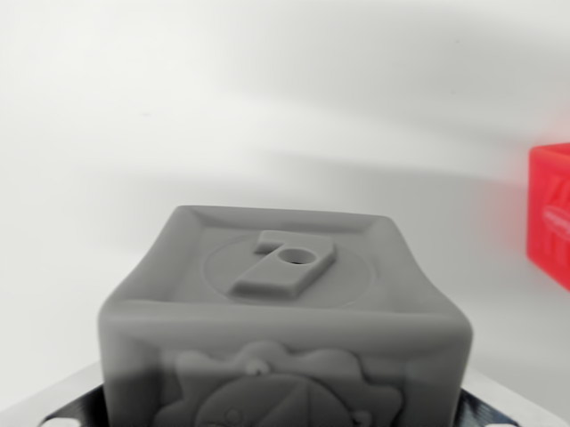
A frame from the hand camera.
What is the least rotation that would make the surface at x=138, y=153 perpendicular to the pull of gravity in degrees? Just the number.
0

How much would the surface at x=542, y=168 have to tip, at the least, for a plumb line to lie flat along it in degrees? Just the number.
2

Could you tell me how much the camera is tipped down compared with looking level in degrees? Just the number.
74

